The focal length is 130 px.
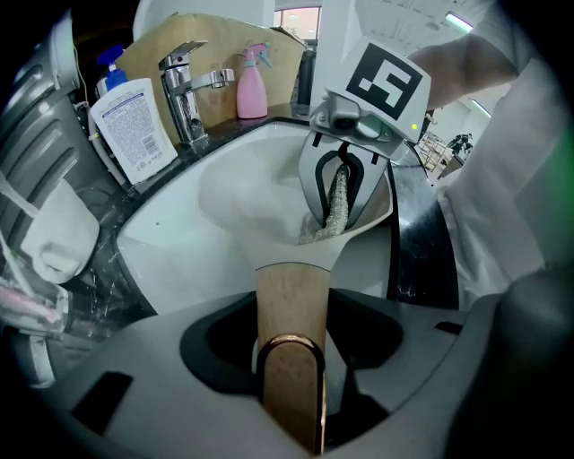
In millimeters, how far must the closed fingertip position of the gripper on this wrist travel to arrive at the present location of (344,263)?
65

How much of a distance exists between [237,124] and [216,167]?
5.95 inches

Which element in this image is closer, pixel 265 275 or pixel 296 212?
pixel 265 275

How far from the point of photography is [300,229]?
235mm

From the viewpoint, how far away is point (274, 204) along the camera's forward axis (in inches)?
10.76

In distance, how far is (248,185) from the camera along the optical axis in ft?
0.920

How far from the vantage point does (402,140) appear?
0.105 metres

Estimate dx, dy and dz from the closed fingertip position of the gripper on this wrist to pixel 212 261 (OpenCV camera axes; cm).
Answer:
(-10.6, -0.8, 5.0)

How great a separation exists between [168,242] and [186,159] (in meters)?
0.139

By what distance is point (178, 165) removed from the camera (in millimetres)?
169

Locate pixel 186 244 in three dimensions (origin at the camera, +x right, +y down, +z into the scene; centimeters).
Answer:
(-14.7, 2.6, 17.1)

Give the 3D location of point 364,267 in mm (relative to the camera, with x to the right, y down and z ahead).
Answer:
(84, 45, 134)

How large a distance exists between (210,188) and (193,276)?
13.1 cm

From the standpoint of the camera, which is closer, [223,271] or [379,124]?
[379,124]

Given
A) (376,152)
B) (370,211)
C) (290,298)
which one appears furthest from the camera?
(370,211)

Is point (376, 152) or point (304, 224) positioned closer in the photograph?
point (376, 152)

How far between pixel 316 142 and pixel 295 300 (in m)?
0.150

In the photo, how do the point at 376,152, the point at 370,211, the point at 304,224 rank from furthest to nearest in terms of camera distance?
the point at 304,224
the point at 370,211
the point at 376,152

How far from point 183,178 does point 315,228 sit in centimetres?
24.4

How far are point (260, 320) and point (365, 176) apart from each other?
16.6 cm

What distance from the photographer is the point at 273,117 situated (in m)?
0.313

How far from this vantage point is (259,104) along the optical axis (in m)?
0.288

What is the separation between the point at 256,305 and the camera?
8.1 cm

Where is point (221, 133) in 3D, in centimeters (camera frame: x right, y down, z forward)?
(-14.2, -20.3, 24.2)

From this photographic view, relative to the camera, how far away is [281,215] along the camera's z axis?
0.257 m

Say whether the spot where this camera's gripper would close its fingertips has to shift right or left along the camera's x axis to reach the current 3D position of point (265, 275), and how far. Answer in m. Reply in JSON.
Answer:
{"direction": "left", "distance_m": 0.024}

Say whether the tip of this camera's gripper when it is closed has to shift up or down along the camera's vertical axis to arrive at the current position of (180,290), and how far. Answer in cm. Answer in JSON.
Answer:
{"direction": "down", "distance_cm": 2.5}
